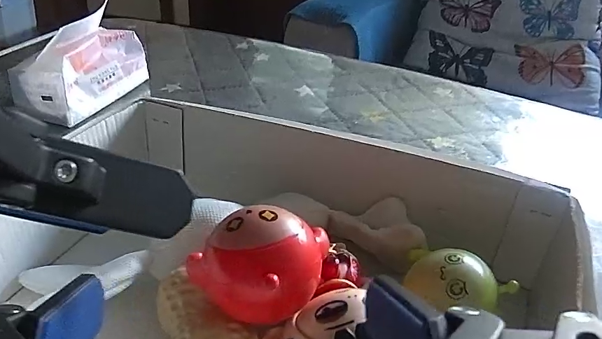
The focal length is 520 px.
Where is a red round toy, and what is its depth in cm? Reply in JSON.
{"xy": [259, 272], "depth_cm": 19.3}
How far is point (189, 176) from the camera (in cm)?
35.5
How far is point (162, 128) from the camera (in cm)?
34.7
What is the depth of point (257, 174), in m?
0.327
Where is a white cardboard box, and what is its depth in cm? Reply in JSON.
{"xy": [549, 226], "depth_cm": 24.3}
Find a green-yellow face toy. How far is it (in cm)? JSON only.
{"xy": [448, 274], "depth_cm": 21.4}
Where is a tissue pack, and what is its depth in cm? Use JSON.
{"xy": [80, 70], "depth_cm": 47.3}
